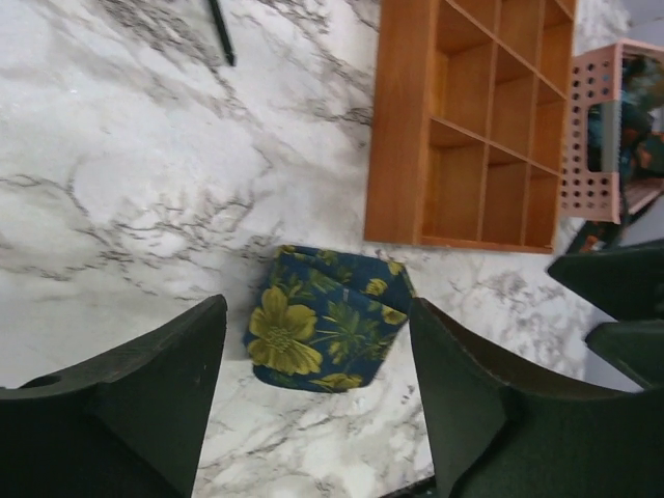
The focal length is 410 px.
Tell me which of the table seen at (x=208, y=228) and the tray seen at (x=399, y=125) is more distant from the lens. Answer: tray
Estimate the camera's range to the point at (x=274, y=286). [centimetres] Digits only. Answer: 21.9
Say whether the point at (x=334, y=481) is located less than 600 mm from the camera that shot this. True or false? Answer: True
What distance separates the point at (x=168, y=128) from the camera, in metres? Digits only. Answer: 0.210
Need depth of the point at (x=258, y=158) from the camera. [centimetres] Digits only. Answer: 24.7
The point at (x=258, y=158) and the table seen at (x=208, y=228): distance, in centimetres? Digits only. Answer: 5.4
